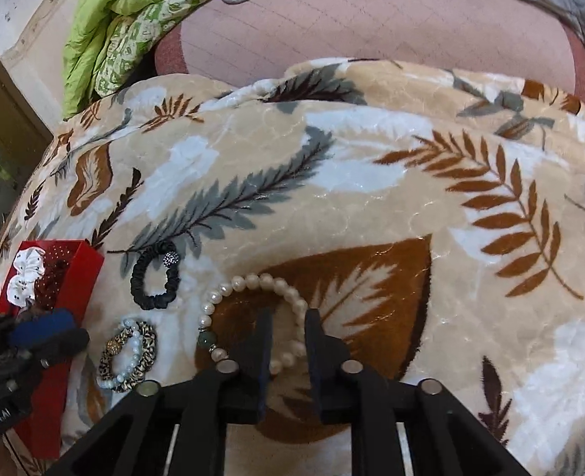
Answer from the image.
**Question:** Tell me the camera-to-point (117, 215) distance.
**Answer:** 10.0in

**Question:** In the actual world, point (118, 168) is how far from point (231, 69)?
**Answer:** 8.3in

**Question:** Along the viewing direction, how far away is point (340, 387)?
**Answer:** 2.8in

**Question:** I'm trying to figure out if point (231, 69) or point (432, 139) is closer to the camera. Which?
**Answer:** point (432, 139)

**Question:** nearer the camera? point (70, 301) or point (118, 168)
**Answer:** point (70, 301)

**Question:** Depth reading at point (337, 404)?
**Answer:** 2.6in

